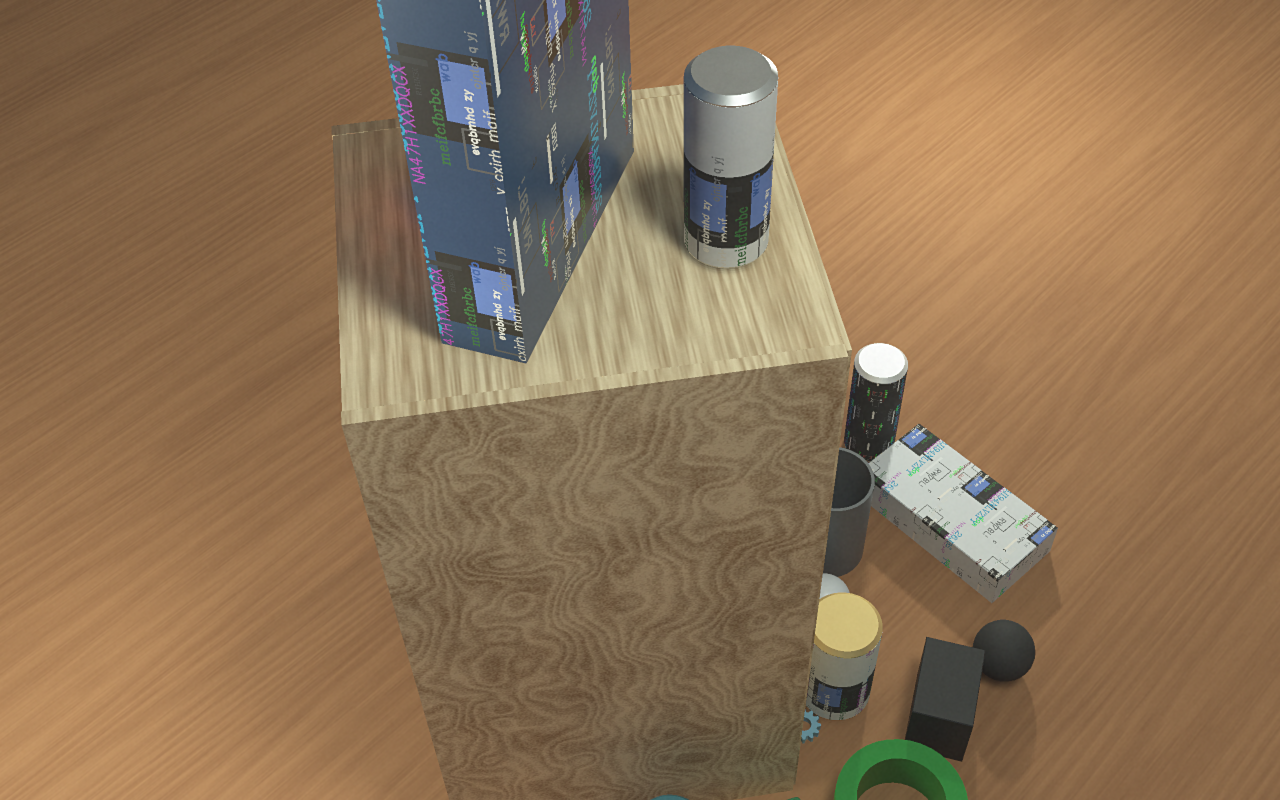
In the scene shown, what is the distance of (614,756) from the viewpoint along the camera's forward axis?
1.20 metres

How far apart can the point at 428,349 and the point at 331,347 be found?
0.82m

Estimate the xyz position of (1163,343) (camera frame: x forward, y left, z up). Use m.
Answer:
(1.637, -0.584, 0.063)

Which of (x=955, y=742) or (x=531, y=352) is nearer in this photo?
(x=531, y=352)

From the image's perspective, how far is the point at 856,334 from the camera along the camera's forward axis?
1657 mm

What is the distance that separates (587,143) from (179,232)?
41.67 inches

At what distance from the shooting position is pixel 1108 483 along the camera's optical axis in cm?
151.5

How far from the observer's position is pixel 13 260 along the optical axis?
176.6cm

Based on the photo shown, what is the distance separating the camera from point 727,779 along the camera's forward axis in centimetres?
127.0

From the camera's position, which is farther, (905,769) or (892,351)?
(892,351)

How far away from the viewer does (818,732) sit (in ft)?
4.38

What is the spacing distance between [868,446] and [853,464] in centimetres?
10.8

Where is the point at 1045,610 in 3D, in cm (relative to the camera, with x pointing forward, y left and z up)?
(142.0, -39.3, -20.4)

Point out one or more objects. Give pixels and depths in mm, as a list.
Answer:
- can (843, 656): 1259 mm

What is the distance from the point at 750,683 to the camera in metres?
1.15

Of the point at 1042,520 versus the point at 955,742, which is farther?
the point at 1042,520

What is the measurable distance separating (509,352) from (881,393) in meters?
0.67

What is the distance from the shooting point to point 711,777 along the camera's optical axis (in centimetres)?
126.2
